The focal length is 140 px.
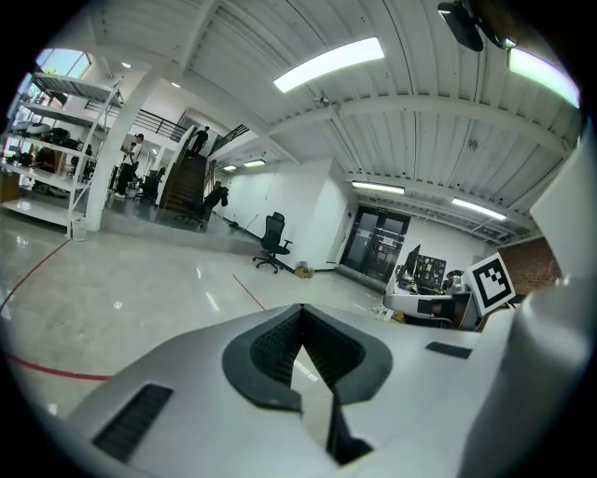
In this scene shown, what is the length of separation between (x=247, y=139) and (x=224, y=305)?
146.66 inches

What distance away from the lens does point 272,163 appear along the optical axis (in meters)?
4.297

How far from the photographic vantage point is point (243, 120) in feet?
6.927

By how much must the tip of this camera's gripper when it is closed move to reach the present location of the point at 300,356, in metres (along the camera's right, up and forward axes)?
(0.010, -0.915, 0.841)

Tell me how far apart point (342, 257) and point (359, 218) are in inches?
59.77

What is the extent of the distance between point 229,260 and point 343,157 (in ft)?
10.458

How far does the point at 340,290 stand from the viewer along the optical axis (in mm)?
2965

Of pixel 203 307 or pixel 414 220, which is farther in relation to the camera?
pixel 414 220

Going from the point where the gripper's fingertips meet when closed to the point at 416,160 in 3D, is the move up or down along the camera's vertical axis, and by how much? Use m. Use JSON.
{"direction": "up", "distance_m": 1.420}

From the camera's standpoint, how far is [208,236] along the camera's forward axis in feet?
8.042

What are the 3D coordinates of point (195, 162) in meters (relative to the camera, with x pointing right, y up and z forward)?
(-4.592, 3.346, 4.996)

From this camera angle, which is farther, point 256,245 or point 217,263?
point 256,245

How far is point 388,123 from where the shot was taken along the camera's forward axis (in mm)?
1474

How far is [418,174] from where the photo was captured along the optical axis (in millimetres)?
2170

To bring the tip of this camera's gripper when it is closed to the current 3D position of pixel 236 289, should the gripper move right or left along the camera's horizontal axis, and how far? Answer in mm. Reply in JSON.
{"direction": "left", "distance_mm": 780}

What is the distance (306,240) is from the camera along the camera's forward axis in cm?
309.5

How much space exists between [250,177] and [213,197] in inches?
99.28

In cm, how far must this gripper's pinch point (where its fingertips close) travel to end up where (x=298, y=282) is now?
266.3

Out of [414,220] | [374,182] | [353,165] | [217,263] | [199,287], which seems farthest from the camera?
[414,220]

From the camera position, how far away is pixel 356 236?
188.73 inches

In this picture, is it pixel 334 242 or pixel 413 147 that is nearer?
pixel 413 147

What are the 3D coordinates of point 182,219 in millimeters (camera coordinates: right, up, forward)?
(-2691, 419, 2703)

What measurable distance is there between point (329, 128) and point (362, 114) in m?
0.667

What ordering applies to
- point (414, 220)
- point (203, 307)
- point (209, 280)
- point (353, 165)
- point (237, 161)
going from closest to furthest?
point (203, 307), point (209, 280), point (353, 165), point (414, 220), point (237, 161)

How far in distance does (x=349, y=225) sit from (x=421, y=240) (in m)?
2.348

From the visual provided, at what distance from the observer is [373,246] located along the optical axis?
173.32 inches

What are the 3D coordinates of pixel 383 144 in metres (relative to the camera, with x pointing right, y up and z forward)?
(1.451, 1.599, 1.918)
